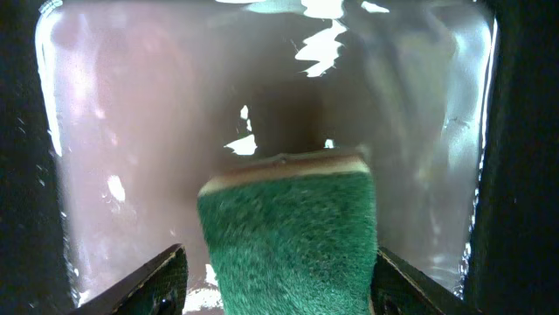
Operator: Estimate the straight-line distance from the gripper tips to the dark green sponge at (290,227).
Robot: Approximately 1.8 cm
